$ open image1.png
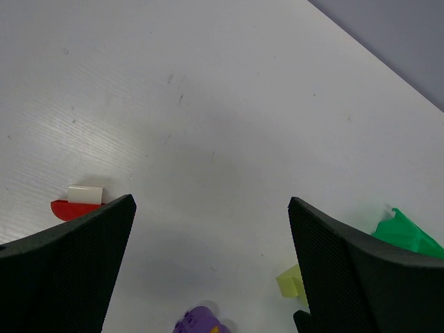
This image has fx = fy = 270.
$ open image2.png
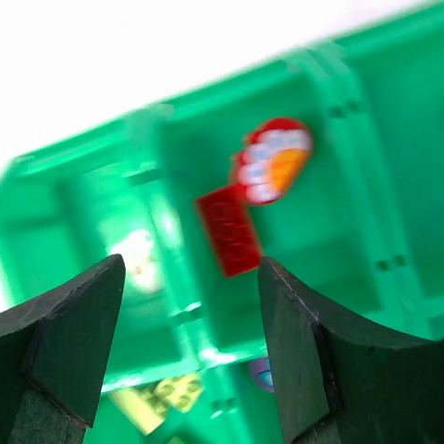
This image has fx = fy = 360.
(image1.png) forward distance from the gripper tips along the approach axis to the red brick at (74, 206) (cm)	6
